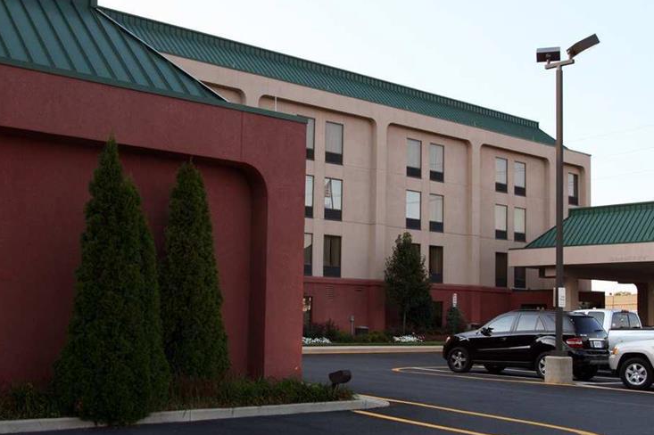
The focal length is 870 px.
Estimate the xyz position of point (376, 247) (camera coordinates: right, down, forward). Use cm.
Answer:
(260, 159, 4631)

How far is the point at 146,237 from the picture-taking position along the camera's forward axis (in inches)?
504

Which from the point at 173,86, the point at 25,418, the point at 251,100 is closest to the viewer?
the point at 25,418

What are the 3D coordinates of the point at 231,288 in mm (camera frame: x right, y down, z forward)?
(-1690, 1255, 15355)

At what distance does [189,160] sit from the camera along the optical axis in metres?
14.4

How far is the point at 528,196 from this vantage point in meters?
55.9

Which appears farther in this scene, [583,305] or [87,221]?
[583,305]

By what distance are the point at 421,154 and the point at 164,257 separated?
1447 inches

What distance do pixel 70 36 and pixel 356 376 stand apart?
37.9 feet

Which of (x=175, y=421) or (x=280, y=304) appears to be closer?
(x=175, y=421)

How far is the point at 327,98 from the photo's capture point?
44150mm

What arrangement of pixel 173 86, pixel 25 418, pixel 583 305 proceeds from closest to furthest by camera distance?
1. pixel 25 418
2. pixel 173 86
3. pixel 583 305

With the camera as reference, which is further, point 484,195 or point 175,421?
point 484,195

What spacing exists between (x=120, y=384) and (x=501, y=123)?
1906 inches

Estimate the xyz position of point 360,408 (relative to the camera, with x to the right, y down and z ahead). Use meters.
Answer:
(0.56, 3.23, 14.62)

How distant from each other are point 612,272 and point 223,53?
2471 centimetres

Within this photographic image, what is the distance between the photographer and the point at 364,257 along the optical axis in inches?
1822

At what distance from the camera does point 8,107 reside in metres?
12.5

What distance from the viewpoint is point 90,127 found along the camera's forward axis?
1328cm

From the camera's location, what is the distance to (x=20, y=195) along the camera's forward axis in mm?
12936

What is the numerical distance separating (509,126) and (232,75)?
928 inches

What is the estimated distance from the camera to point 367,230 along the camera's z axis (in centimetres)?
4642

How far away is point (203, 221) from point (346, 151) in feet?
105
